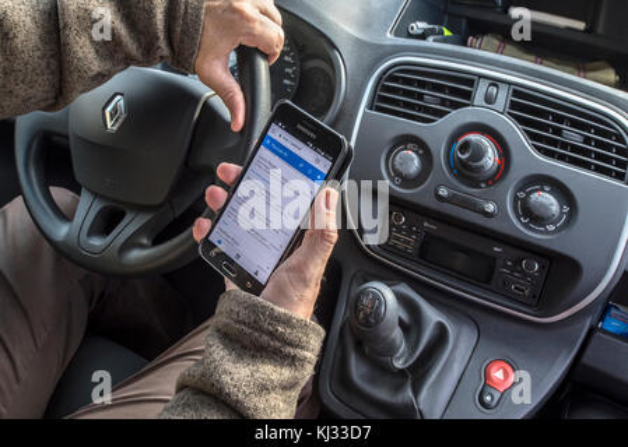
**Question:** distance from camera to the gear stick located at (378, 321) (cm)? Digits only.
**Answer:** 85.7

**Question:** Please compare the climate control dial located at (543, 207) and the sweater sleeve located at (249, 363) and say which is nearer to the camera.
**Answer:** sweater sleeve

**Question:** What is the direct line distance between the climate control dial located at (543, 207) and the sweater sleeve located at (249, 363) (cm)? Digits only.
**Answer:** 33.9

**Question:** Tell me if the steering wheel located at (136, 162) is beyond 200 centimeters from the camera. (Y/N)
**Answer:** N

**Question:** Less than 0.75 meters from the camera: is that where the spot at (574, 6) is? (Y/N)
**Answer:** N

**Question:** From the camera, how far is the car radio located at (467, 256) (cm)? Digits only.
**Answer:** 93.5

